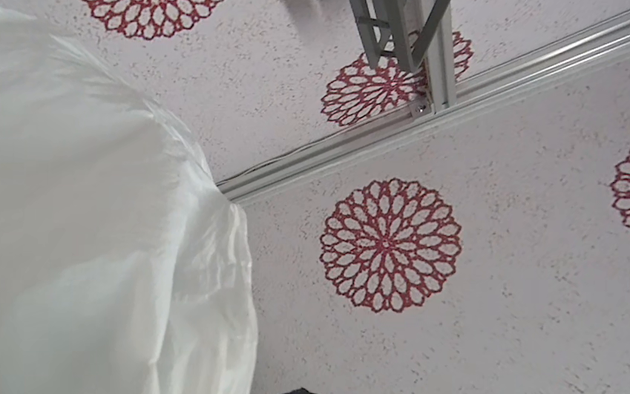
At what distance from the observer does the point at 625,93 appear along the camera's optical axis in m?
0.88

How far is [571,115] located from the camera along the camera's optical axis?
889mm

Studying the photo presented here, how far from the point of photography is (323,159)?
0.94 metres

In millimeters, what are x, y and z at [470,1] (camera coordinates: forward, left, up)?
(734, -170, 215)

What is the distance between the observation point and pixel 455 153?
0.91 metres

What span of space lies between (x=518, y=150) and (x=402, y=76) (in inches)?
7.91

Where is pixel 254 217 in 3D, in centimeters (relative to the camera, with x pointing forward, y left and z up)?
(96.5, 11.9, -3.8)

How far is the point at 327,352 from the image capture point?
0.86 meters

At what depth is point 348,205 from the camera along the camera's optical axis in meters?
0.93

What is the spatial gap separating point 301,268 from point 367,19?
466 mm

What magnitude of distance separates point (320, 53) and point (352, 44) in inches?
1.62

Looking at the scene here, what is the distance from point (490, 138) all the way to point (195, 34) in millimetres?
495

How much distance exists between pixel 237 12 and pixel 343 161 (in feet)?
1.22

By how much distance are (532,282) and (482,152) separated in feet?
0.65

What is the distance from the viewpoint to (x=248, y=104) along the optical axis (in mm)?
796

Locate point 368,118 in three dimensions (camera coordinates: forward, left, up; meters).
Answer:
(0.932, -0.074, 0.118)

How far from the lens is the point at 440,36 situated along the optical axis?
0.75 metres

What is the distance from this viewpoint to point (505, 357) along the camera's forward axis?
80.2cm
